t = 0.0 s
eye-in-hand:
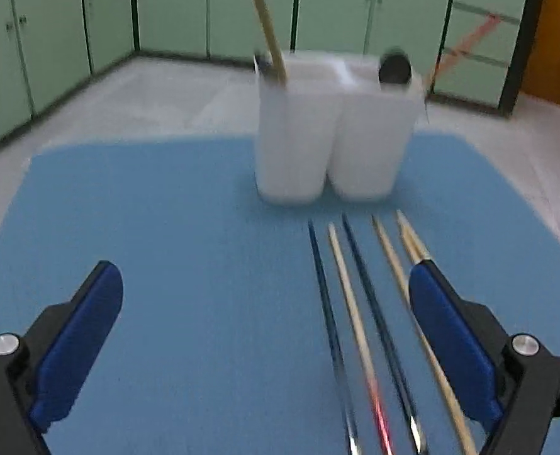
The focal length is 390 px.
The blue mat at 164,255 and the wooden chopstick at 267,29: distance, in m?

The distance of the blue mat at 164,255 from the wooden chopstick at 267,29 is about 0.194 meters.

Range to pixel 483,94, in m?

Pixel 483,94 has a depth from the camera of 1.673 meters.

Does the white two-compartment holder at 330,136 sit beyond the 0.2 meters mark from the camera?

yes

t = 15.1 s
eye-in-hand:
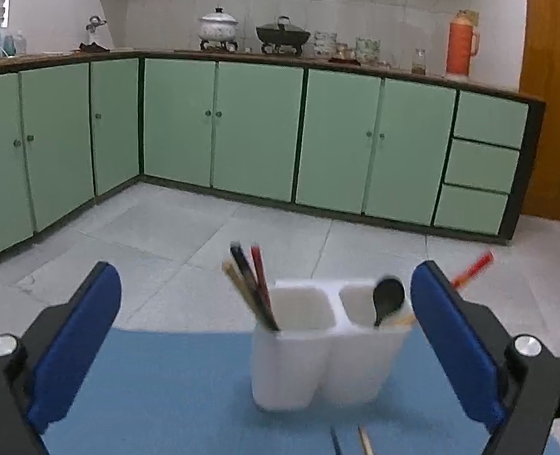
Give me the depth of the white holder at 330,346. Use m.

Relative to the camera, the white holder at 330,346 sits at a depth of 0.334 meters.

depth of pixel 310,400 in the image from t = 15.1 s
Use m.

The estimated depth of pixel 310,400 in the image from t = 15.1 s from the camera is 0.385 meters.

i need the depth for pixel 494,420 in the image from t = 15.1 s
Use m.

Measured from the camera, pixel 494,420 in the image from t = 15.1 s is 0.069 meters away.

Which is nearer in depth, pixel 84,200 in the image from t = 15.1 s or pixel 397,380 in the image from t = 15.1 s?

Measured from the camera, the closer of pixel 84,200 in the image from t = 15.1 s and pixel 397,380 in the image from t = 15.1 s is pixel 397,380 in the image from t = 15.1 s.

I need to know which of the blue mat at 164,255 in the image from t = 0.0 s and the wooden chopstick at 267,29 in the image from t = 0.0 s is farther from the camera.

Comparing the wooden chopstick at 267,29 in the image from t = 0.0 s and the blue mat at 164,255 in the image from t = 0.0 s, the more distant object is the blue mat.

